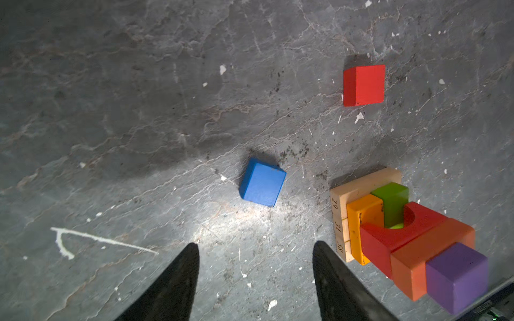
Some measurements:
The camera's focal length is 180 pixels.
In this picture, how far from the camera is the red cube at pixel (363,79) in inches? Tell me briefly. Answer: Maybe 5.8 inches.
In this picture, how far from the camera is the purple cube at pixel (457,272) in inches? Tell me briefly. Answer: Maybe 4.3 inches.
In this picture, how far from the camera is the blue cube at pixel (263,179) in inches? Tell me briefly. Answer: Maybe 5.5 inches.
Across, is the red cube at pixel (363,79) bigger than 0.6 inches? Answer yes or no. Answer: Yes.
